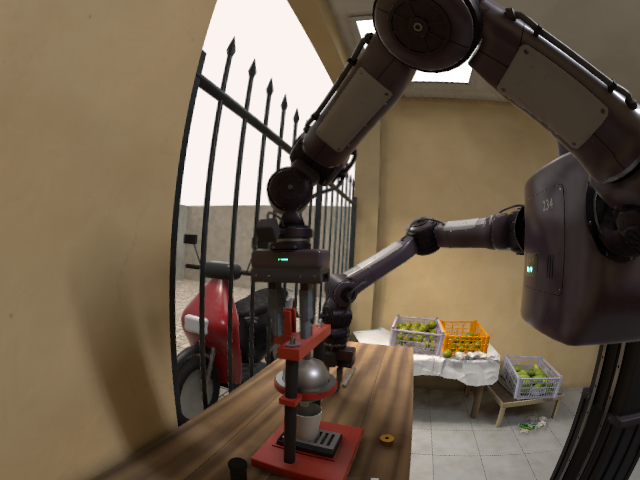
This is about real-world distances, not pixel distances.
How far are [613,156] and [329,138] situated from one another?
12.81 inches

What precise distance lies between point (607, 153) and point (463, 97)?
2.671 meters

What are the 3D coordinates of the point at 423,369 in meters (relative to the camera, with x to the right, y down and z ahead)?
(0.656, 0.821, 1.725)

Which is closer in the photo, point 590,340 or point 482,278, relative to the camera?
point 590,340

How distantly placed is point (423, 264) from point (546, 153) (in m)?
1.538

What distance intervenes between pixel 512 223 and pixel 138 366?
82.0 cm

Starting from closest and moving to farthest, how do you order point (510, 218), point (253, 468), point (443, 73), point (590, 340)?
1. point (590, 340)
2. point (253, 468)
3. point (510, 218)
4. point (443, 73)

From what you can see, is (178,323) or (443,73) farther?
(178,323)

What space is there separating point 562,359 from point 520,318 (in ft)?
2.128

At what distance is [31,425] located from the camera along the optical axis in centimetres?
21.8

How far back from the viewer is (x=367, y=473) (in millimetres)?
431

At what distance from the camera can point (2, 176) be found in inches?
8.31

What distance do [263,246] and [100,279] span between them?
1.397 m

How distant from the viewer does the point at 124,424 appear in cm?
38.5

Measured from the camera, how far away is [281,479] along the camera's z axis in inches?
15.99

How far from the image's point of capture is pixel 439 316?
2329 mm

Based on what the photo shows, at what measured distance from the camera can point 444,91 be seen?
226.9 cm

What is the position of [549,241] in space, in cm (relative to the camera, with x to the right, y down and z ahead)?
(34.3, 0.2, 36.3)

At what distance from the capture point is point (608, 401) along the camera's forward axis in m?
0.306

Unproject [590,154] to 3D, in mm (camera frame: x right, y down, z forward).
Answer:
(234, -74, 181)

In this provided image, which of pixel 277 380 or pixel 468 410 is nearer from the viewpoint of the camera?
pixel 277 380

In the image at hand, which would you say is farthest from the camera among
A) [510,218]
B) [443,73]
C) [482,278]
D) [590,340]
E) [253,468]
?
[482,278]

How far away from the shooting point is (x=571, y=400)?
1671 mm
